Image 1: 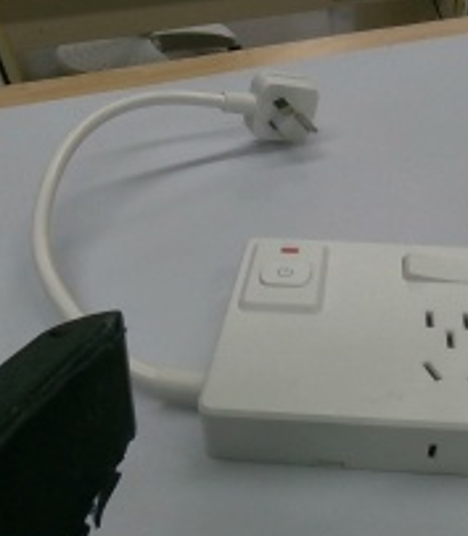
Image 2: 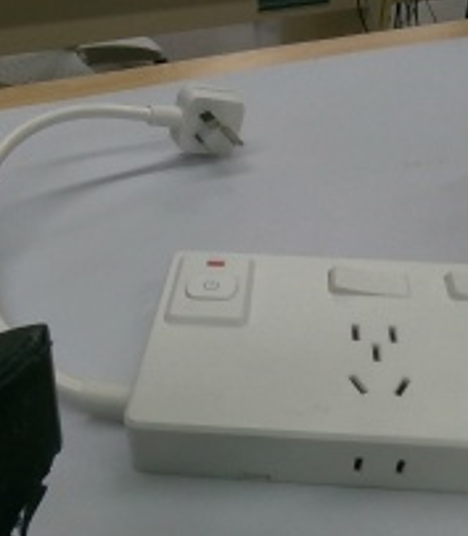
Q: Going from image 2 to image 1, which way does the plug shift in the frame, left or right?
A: right
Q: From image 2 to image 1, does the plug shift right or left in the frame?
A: right
